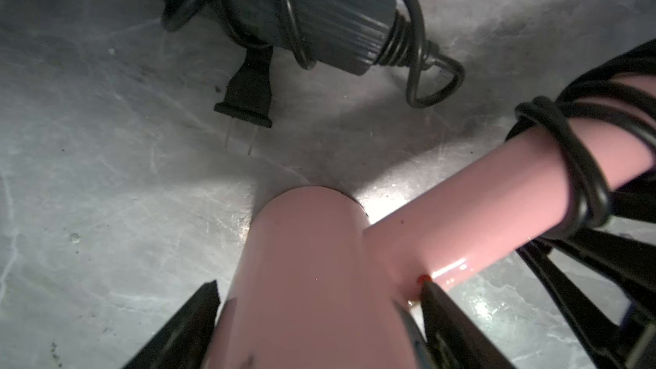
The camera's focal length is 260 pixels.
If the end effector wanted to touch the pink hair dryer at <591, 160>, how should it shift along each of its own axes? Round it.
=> right: 4 inches, up: 2 inches, forward: 1 inch
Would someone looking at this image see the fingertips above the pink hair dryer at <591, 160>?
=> no
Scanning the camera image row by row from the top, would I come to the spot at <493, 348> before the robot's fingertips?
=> no
